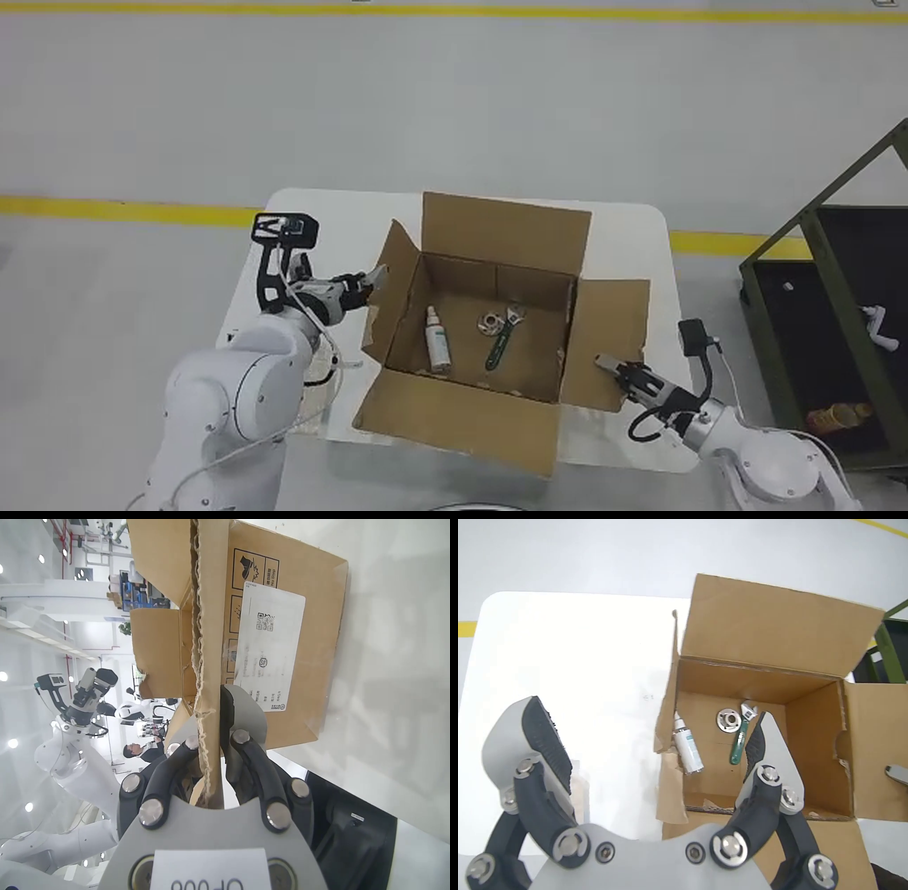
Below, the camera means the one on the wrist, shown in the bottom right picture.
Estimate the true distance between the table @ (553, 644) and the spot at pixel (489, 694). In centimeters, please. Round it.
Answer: about 16 cm
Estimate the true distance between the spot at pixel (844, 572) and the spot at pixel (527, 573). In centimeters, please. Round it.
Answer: about 207 cm
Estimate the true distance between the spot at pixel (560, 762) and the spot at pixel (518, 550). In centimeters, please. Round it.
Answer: about 147 cm
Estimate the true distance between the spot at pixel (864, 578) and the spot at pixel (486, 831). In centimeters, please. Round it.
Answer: about 246 cm
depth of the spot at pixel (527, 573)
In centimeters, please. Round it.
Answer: about 96 cm
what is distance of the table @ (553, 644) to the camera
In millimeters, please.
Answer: about 391 mm
